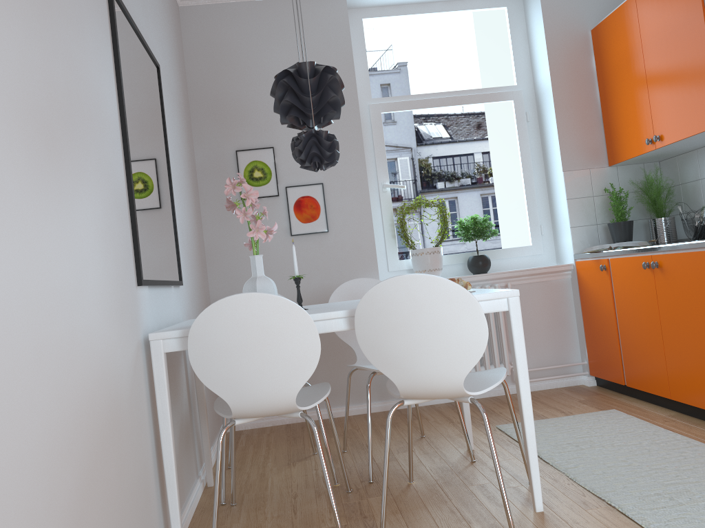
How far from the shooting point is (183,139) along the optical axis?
3508 millimetres

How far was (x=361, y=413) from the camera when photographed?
3913 millimetres

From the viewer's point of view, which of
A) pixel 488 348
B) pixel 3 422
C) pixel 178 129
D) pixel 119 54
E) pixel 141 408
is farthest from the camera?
pixel 488 348

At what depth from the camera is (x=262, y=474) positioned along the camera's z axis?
2.89 meters

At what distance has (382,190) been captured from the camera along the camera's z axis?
4169mm

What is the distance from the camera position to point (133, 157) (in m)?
2.16

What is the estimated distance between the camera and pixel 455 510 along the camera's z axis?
2202mm

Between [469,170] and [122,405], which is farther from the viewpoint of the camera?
[469,170]

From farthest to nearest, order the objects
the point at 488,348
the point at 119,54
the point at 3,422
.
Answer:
1. the point at 488,348
2. the point at 119,54
3. the point at 3,422

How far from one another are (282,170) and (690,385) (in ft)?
8.48

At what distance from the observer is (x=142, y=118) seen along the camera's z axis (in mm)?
2402

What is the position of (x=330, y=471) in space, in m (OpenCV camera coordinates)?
(-0.02, 0.99, 2.81)

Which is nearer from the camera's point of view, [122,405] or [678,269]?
[122,405]

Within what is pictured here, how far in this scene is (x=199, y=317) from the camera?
195 cm

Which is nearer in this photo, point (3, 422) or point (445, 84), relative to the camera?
point (3, 422)

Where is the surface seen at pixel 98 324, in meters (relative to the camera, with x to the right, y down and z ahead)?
(-0.62, 0.18, 1.60)

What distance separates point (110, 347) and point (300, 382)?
631mm

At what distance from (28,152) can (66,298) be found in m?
0.34

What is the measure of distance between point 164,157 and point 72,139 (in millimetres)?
1227

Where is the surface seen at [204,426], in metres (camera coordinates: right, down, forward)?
(-0.59, 0.78, 2.80)

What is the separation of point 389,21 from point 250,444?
2.96 metres

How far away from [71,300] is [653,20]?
135 inches

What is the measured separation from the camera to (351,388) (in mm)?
3935
